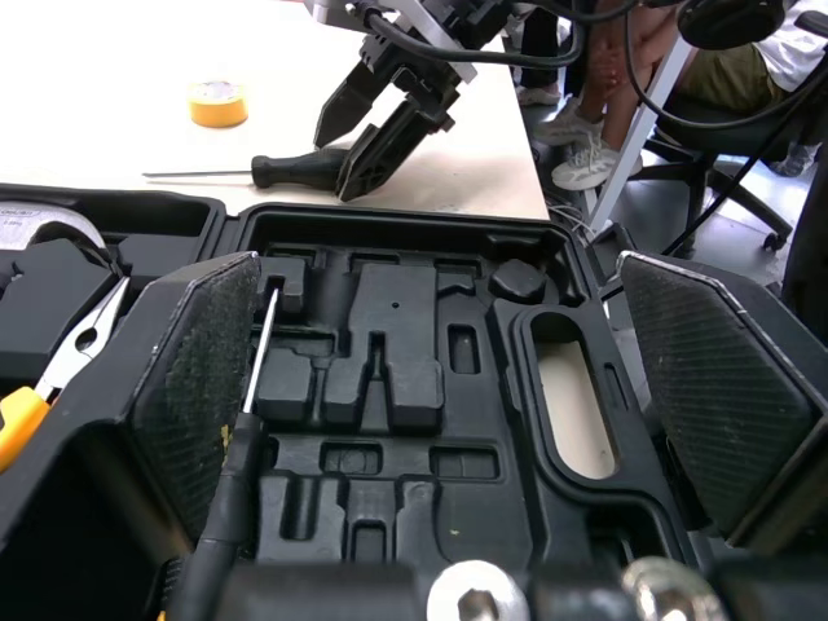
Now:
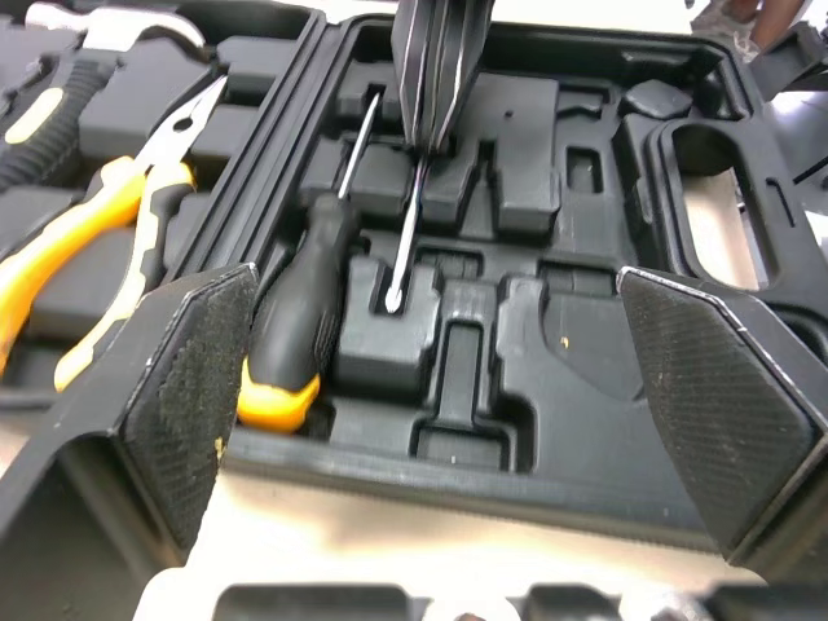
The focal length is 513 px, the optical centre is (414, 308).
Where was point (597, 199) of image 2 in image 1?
[476, 380]
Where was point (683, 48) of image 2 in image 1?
[535, 231]
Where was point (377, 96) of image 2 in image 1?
[276, 291]
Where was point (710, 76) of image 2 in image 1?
[558, 256]
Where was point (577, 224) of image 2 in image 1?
[461, 407]
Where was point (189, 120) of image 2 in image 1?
[93, 331]
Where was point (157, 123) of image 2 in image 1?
[59, 338]
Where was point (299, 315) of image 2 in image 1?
[216, 556]
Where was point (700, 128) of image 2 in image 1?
[552, 315]
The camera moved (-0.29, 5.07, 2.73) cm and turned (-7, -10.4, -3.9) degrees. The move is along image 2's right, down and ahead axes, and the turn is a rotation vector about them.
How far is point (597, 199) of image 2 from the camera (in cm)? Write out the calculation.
Match in image 1: (476, 380)
Lens distortion: small
Corrected for the turn = (476, 380) rotated by (7, 10.4, 3.9) degrees = (569, 326)
Shift in y = 326 − 199 = 127 px
Pixels from centre = 326 − 308 = 18 px
Depth = (focal length × move down − pixels from centre × move ahead) ÷ shift = (513 × 5.07 − 18 × 2.73) ÷ 127 = (2600.91 − 49.14) ÷ 127 = 2551.77 ÷ 127 = 20.1 cm
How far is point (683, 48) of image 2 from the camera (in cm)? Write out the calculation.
Match in image 1: (535, 231)
Lens distortion: small
Corrected for the turn = (535, 231) rotated by (7, 10.4, 3.9) degrees = (652, 171)
Shift in y = 171 − 48 = 123 px
Pixels from centre = 171 − 308 = -137 px
Depth = (focal length × move down − pixels from centre × move ahead) ÷ shift = (513 × 5.07 − (-137) × 2.73) ÷ 123 = (2600.91 − (-374.01)) ÷ 123 = 2974.92 ÷ 123 = 24.2 cm
